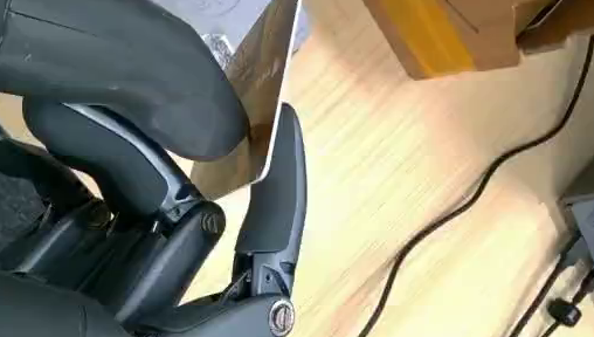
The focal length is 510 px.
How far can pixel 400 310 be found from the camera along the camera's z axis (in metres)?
0.378

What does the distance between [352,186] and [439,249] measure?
91mm

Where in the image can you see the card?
(267, 57)

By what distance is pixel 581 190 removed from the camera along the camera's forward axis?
441 mm

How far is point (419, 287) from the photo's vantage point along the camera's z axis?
38.4 centimetres

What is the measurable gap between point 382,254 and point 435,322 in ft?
0.236

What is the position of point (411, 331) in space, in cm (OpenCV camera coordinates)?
(8.4, 12.2, 38.0)

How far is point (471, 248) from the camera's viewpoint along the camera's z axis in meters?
0.404

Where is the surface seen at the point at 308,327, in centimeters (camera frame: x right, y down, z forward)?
(0.7, 10.9, 34.5)

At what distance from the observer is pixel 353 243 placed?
36.1cm

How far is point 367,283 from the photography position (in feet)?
1.205

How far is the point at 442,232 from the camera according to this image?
0.394m

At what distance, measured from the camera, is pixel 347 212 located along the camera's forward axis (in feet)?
1.174

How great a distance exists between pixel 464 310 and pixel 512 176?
11.4 centimetres
